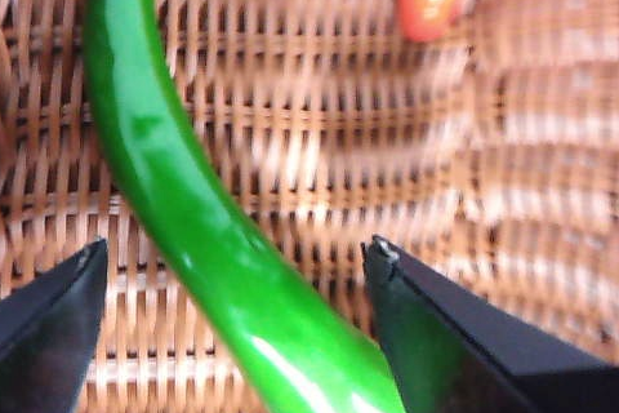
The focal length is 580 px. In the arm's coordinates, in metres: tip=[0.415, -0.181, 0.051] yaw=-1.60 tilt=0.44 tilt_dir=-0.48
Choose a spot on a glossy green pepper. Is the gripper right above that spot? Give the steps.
Glossy green pepper: at (204, 230)
Where the gripper would land: (237, 257)
Gap right in the picture ~ -0.007 m
Gap up in the picture ~ 0.006 m
Picture right, in the arm's axes = (cos(yaw), sin(yaw)) = (cos(-1.60), sin(-1.60)) = (-0.029, -1.000)
Picture up, in the arm's axes = (-sin(yaw), cos(yaw)) = (1.000, -0.029)
Move = gap right * picture right + gap up * picture up = -0.007 * (-0.029, -1.000) + 0.006 * (1.000, -0.029) = (0.006, 0.007) m
New position = tip + move = (0.415, -0.181) + (0.006, 0.007) = (0.421, -0.174) m
Distance to move = sqrt(0.006**2 + 0.007**2) = 0.009 m
Lined up (within 0.02 m)? 0.009 < 0.02, so yes
